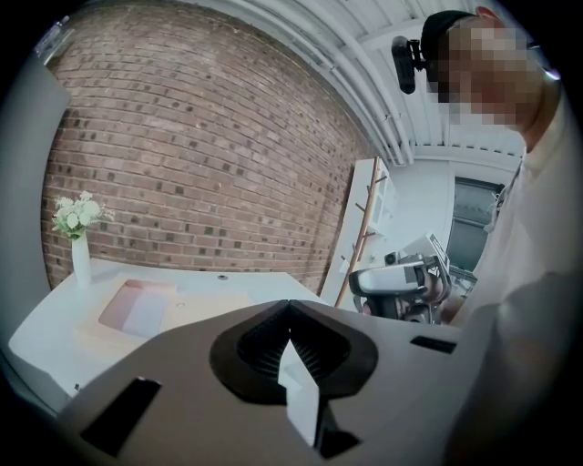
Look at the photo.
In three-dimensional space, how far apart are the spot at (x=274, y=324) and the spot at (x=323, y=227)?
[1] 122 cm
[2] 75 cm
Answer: [1] 122 cm
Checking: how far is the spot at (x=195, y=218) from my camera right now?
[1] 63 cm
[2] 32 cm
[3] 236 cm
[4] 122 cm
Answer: [1] 63 cm
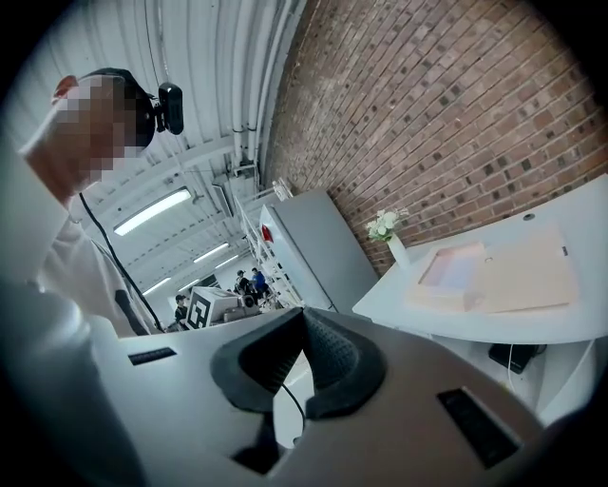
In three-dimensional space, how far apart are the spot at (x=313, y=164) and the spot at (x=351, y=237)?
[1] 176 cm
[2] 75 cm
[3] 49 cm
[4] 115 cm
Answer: [2] 75 cm
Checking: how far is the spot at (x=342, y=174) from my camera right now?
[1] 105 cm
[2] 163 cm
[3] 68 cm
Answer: [1] 105 cm
